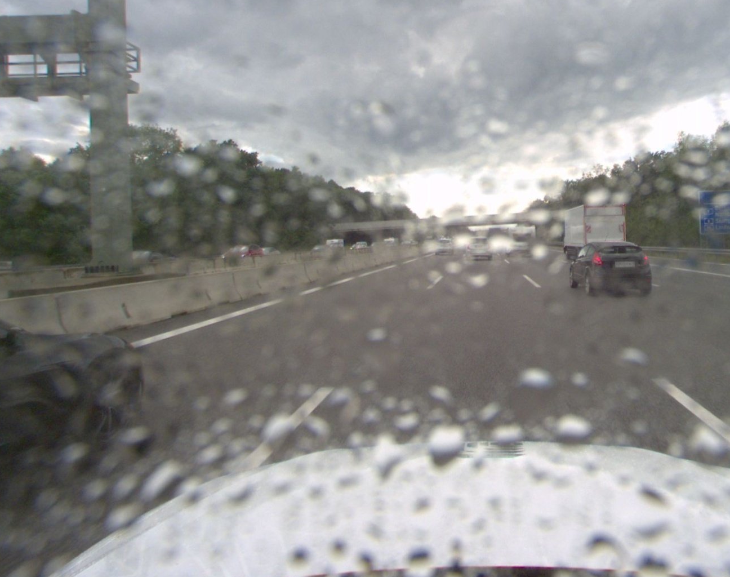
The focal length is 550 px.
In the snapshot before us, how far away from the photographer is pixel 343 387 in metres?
6.17

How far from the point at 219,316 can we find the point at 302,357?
5.30 m

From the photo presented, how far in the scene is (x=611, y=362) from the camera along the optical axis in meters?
6.40

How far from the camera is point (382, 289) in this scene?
18.3 meters

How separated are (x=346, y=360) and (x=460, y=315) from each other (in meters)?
4.39

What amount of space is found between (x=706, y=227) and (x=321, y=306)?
1256 inches

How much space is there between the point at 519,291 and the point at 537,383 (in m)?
10.5

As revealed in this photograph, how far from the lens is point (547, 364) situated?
6.57 metres

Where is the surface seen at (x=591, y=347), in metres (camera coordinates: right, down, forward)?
(3.23, 0.85, 7.43)

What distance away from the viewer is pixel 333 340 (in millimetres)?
9104

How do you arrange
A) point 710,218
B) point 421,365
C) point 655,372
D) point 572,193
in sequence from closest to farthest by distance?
point 655,372 → point 421,365 → point 572,193 → point 710,218

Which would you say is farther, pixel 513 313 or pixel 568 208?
pixel 568 208

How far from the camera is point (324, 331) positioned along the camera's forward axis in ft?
32.9

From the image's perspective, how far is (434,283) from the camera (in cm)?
2014

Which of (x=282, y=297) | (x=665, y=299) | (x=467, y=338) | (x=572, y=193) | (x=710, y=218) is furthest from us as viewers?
(x=710, y=218)

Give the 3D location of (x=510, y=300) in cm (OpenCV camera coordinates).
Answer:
(370, 33, 1345)

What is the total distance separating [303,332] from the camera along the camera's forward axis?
1001 cm

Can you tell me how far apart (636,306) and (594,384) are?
7.27 metres

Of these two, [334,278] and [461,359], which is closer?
[461,359]

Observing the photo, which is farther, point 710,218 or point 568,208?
point 710,218

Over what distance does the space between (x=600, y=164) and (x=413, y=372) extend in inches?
1067

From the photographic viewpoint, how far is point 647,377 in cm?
566

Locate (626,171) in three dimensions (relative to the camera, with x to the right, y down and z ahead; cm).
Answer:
(1493, -654, 2869)
